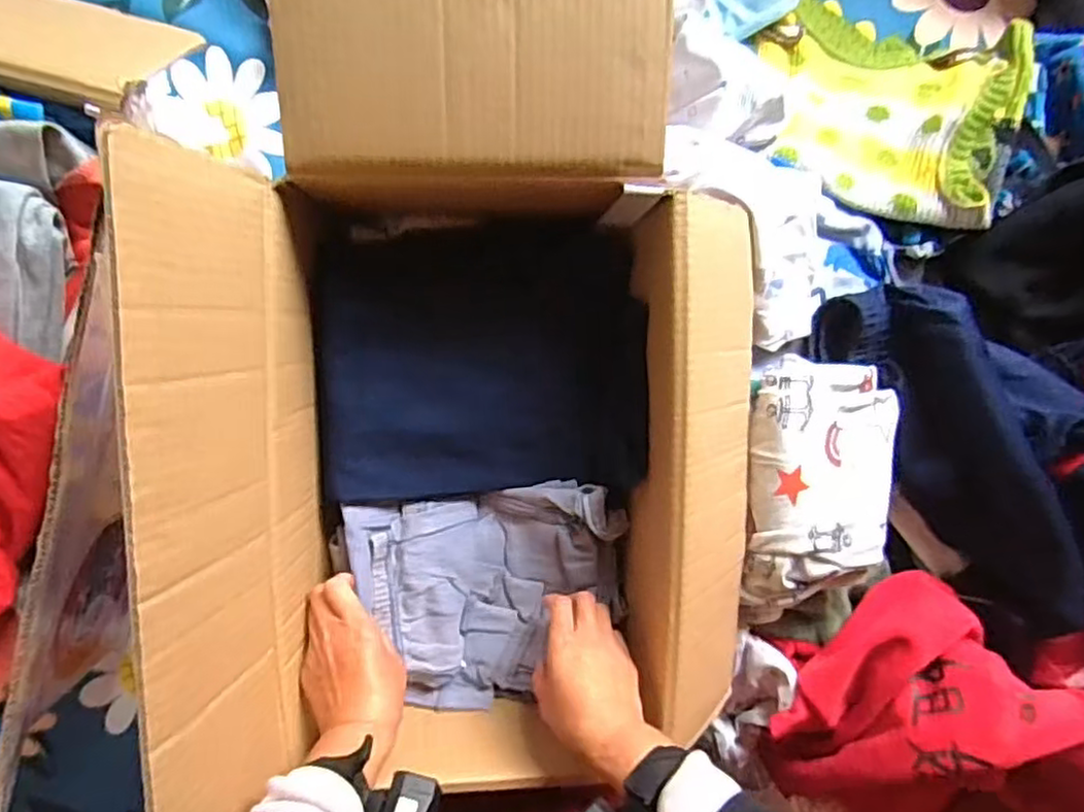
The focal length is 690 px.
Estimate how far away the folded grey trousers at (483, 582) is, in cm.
61.7
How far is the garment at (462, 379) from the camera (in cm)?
60.1
